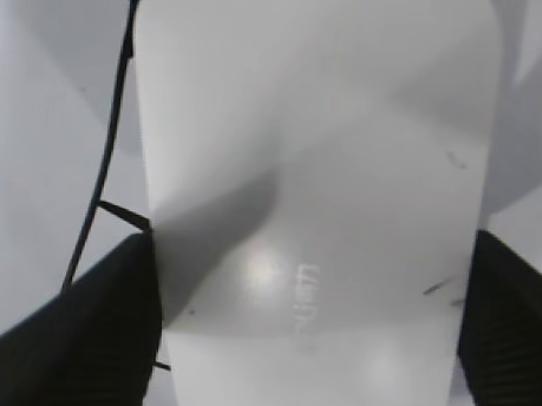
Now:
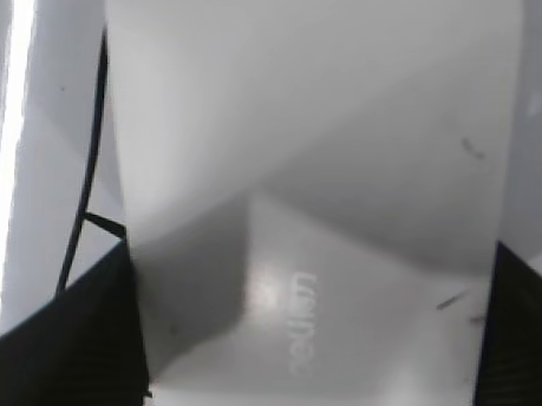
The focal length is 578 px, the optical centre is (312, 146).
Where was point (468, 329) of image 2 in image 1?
[449, 311]
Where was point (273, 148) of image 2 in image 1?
[289, 157]
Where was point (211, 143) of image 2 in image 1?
[235, 152]
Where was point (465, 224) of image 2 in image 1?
[452, 223]
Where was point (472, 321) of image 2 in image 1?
[454, 303]
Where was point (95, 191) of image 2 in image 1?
[108, 183]
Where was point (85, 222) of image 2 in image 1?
[98, 209]
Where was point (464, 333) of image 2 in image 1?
[447, 313]
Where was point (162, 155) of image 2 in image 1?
[190, 161]
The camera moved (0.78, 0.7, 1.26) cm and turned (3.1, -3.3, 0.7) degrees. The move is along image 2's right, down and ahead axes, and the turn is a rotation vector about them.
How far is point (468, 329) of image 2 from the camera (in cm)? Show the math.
Match in image 1: (449, 311)
Lens distortion: small
Without the rotation = (449, 311) rotated by (-3.1, 3.3, -0.7) degrees = (490, 346)
Parallax in x = 490 - 468 = 22 px
Pixels from centre = 490 - 312 = 178 px
Depth = (focal length * move right - pixels from centre * move ahead) / parallax = (578 * 0.78 - 178 * 1.26) / 22 = (450.84 - 224.28) / 22 = 226.56 / 22 = 10.3 cm
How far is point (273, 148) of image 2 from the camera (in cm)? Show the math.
Match in image 1: (289, 157)
Lens distortion: small
Without the rotation = (289, 157) rotated by (-3.1, 3.3, -0.7) degrees = (323, 188)
Parallax in x = 323 - 273 = 50 px
Pixels from centre = 323 - 312 = 11 px
Depth = (focal length * move right - pixels from centre * move ahead) / parallax = (578 * 0.78 - 11 * 1.26) / 50 = (450.84 - 13.86) / 50 = 436.98 / 50 = 8.7 cm
